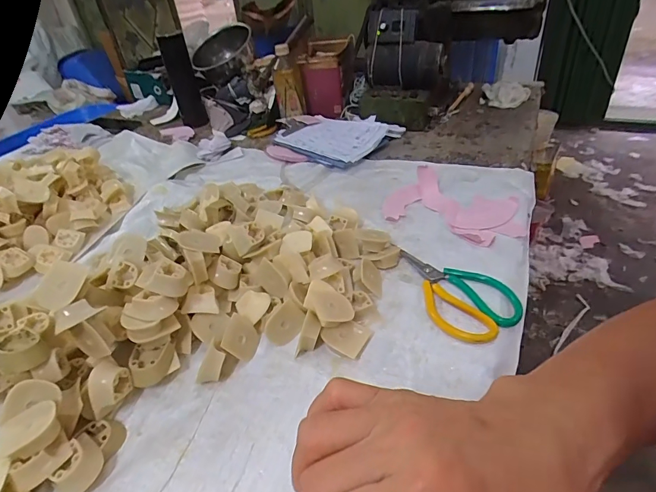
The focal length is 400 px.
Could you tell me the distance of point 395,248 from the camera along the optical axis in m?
0.554

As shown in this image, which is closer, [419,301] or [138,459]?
[138,459]

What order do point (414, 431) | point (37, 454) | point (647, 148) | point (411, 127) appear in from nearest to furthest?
point (414, 431)
point (37, 454)
point (411, 127)
point (647, 148)

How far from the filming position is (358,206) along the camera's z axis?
2.137 ft

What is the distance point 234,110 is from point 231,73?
0.102m

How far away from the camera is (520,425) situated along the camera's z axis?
18.2 cm

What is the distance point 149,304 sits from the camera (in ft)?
1.343

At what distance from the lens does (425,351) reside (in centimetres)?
42.6

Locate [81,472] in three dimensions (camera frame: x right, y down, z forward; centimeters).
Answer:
(-21.0, 19.3, 34.0)

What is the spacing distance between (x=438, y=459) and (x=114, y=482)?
33.2 centimetres

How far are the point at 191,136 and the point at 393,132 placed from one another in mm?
490

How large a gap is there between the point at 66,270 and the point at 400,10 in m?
0.690

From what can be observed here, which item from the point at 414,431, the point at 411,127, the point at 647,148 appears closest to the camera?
the point at 414,431

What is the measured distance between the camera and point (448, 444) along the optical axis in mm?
156

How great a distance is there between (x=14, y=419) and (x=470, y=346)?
1.420ft

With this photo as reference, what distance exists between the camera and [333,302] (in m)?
0.439

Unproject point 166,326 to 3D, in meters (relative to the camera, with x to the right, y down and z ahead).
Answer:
(-0.172, 0.086, 0.424)

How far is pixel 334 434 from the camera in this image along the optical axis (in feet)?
0.573

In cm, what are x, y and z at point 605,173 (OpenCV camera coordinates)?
(135.3, -35.4, 194.2)

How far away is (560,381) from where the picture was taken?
8.24 inches

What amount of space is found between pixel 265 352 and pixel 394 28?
67.9 centimetres

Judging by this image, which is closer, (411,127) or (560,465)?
(560,465)

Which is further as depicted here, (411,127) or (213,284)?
(411,127)
